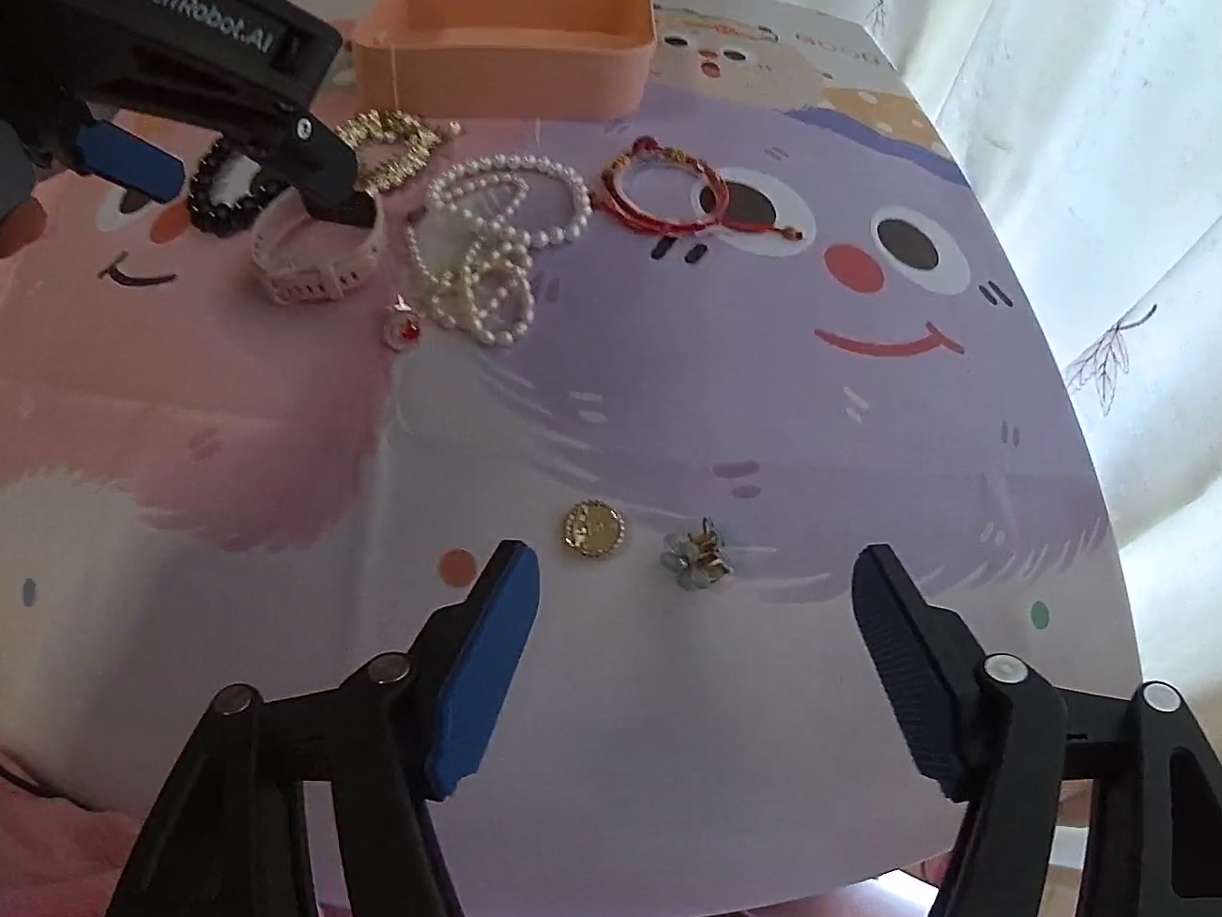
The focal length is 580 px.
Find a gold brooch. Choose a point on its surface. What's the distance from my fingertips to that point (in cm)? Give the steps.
Where the fingertips would meet: at (700, 572), depth: about 12.9 cm
Gold brooch: at (592, 530), depth: about 18.7 cm
Forward = object depth - fingertip depth = 18.7 - 12.9 = 5.8 cm
Right of the fingertips: about -3.5 cm
Down from the fingertips: about 0.2 cm
Total distance = sqrt(forward^2 + right^2 + down^2) = sqrt(5.8^2 + (-3.5)^2 + 0.2^2) = 6.8 cm
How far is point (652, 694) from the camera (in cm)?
16.7
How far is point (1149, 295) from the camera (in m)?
0.226
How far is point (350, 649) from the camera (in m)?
0.148
